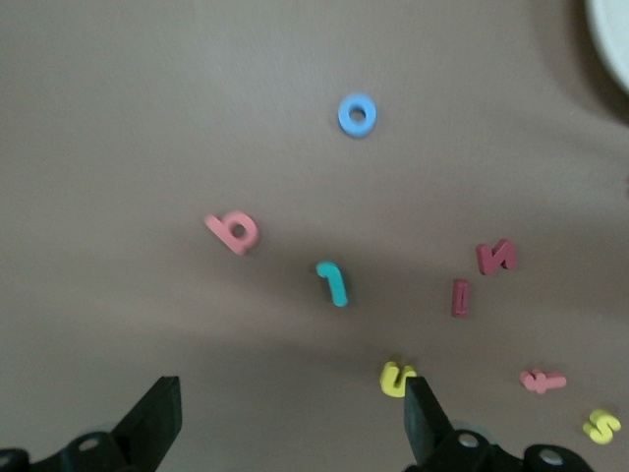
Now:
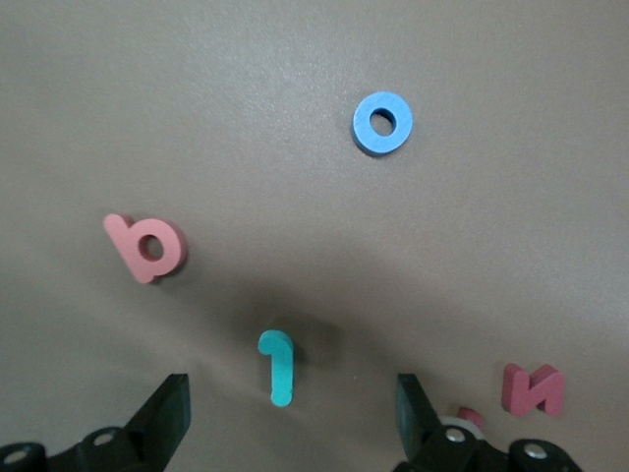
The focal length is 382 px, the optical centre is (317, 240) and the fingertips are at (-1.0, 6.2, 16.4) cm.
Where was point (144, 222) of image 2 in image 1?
[229, 215]
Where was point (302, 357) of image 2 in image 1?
[345, 273]
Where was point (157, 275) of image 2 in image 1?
[246, 247]
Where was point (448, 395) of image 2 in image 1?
[444, 274]
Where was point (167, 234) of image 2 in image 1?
[245, 219]
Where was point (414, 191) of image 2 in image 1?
[388, 151]
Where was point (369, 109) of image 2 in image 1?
[347, 109]
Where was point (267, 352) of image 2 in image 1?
[324, 275]
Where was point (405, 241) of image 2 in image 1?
[391, 185]
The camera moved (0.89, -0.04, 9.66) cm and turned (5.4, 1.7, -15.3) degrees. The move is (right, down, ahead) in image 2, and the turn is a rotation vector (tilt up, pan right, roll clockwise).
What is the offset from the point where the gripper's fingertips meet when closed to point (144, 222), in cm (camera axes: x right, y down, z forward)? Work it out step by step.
Same point in image 1: (229, 215)
Lens distortion: small
With the camera's turn undone = (229, 215) rotated by (-5.4, -1.7, 15.3) degrees = (223, 227)
Disparity in x = 223 - 144 = 79 px
Pixels from centre = 223 - 317 = -94 px
Depth = (focal length * move right - pixels from centre * move ahead) / disparity = (382 * 0.89 - (-94) * 9.66) / 79 = (339.98 - (-908.04)) / 79 = 1248.02 / 79 = 15.8 cm
Right of the camera = (x - centre x) * depth / focal length = (144 - 317) * 15.8 / 382 = -7.2 cm
Down from the camera = (y - centre y) * depth / focal length = (222 - 240) * 15.8 / 382 = -0.7 cm
Offset = (right, down, depth) - fingertips = (-7.2, -0.7, 15.8) - (-1.0, 6.2, 16.4) = (-6.2, -6.9, -0.6) cm
Between the fingers? no
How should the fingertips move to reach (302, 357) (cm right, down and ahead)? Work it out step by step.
Same point in image 1: (345, 273)
Lens distortion: small
With the camera's turn undone = (345, 273) rotated by (-5.4, -1.7, 15.3) degrees = (319, 314)
Disparity in y = 314 - 357 = -43 px
Pixels from centre = 314 - 240 = 74 px
Depth = (focal length * move down - pixels from centre * move ahead) / disparity = (382 * (-0.04) - 74 * 9.66) / (-43) = (-15.28 - 714.84) / (-43) = -730.12 / (-43) = 17.0 cm
Right of the camera = (x - centre x) * depth / focal length = (302 - 317) * 17.0 / 382 = -0.7 cm
Down from the camera = (y - centre y) * depth / focal length = (357 - 240) * 17.0 / 382 = 5.2 cm
Offset = (right, down, depth) - fingertips = (-0.7, 5.2, 17.0) - (-1.0, 6.2, 16.4) = (0.3, -1.0, 0.6) cm
Between the fingers? maybe
